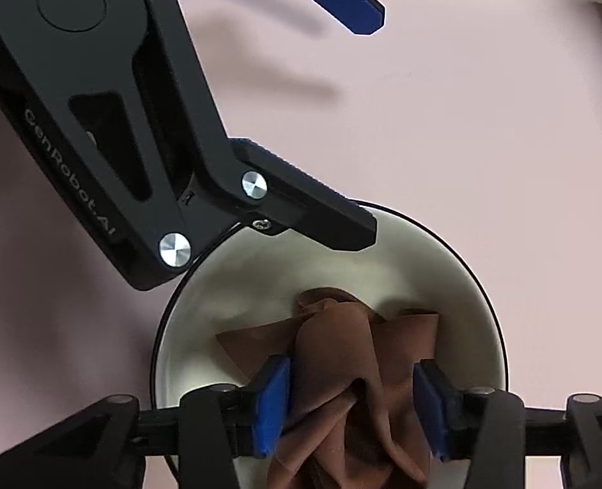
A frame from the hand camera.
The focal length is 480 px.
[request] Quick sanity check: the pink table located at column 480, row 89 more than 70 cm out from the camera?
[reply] no
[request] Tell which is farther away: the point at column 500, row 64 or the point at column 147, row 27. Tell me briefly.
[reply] Farther: the point at column 500, row 64
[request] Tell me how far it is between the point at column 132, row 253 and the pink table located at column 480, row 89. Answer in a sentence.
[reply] That's roughly 24.8 cm.
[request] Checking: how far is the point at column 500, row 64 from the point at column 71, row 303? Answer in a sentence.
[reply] It's about 28.6 cm.
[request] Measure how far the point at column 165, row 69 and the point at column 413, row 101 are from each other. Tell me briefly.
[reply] Somewhere around 18.4 cm.
